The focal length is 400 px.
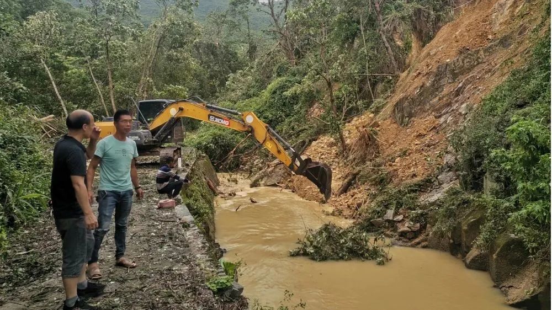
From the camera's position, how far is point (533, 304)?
473 centimetres

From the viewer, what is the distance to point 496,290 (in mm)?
5355

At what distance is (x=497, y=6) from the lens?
11.8 meters

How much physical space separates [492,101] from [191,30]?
20.6 metres

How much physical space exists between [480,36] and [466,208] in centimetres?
678

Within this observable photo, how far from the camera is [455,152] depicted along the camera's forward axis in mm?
8008

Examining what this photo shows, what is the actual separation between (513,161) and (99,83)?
21320 millimetres

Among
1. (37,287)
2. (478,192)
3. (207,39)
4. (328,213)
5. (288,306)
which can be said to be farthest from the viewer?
(207,39)

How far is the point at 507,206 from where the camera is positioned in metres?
5.61

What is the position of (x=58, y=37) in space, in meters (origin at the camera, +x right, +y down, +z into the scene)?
(-10.47, -5.66, 19.14)

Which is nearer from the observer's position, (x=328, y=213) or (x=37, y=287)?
(x=37, y=287)

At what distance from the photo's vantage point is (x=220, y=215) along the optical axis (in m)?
9.88

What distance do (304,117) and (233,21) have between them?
21.3 metres

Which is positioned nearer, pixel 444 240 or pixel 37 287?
pixel 37 287

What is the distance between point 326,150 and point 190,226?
26.1 feet

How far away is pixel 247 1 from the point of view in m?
33.9

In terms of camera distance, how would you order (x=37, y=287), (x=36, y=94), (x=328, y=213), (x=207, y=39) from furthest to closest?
(x=207, y=39), (x=36, y=94), (x=328, y=213), (x=37, y=287)

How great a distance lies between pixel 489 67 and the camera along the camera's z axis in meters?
10.2

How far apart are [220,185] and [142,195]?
29.7ft

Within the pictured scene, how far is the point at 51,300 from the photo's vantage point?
3.78 meters

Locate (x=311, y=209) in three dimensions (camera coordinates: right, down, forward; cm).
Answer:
(90, 142, 1027)

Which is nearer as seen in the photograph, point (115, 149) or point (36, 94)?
point (115, 149)

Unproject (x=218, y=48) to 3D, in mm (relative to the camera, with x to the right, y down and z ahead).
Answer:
(-4581, -8438, 31625)
